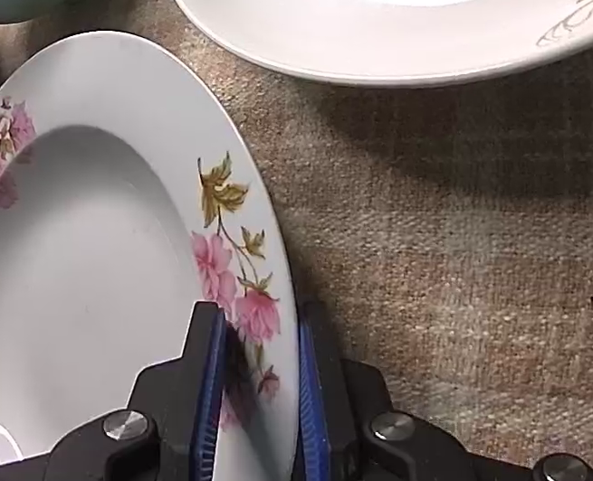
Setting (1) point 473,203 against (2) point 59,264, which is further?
(2) point 59,264

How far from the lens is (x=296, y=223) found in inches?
5.82

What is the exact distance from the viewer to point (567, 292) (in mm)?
110

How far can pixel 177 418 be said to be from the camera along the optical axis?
0.085 meters

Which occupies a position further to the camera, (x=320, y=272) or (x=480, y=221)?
(x=320, y=272)

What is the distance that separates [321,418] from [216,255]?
0.056m

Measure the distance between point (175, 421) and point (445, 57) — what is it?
0.083 meters

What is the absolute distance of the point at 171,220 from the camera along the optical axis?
0.506ft

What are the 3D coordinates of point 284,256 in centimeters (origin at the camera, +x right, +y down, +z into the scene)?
(-0.2, 0.3, 11.7)

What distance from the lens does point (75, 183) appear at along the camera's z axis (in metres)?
0.185

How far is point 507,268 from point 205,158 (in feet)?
0.245

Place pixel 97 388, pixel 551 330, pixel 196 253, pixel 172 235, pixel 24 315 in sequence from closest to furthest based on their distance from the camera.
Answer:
pixel 551 330, pixel 196 253, pixel 172 235, pixel 97 388, pixel 24 315

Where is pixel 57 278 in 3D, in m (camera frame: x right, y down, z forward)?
(-0.087, 0.015, 0.193)

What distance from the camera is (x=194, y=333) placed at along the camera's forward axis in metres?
0.112

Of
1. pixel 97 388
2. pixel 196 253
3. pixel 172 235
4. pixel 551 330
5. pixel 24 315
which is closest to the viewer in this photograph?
pixel 551 330

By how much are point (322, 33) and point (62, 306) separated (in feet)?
0.438

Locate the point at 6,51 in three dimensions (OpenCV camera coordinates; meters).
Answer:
(-0.153, -0.098, 0.255)

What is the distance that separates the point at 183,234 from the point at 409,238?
0.061 meters

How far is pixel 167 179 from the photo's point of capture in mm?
142

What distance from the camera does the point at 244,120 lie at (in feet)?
0.529

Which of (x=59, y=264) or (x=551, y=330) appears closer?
(x=551, y=330)

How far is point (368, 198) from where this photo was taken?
0.137 m
